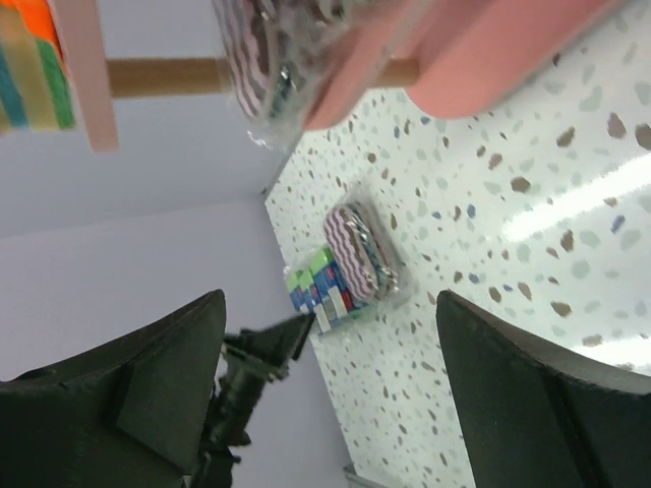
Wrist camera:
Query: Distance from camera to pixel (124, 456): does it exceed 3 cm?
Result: yes
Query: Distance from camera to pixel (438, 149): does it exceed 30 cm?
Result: yes
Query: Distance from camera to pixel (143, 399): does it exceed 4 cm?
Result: yes
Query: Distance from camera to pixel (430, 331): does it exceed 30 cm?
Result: yes
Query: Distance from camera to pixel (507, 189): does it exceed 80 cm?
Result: no
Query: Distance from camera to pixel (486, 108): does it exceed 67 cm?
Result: no
